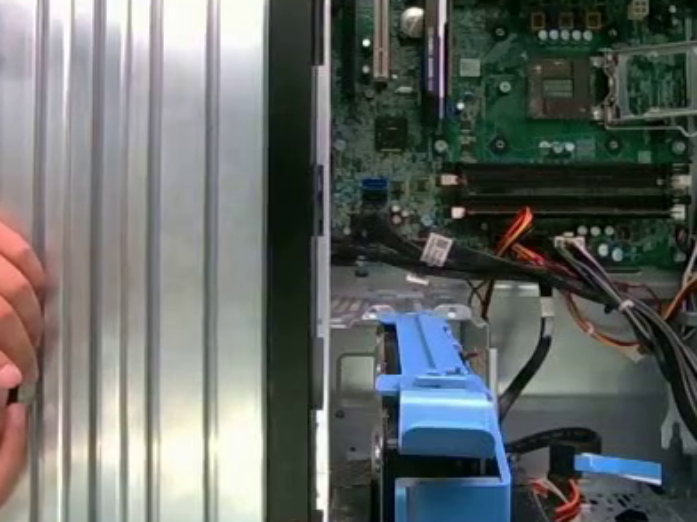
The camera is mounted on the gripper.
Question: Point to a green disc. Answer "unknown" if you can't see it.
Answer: unknown

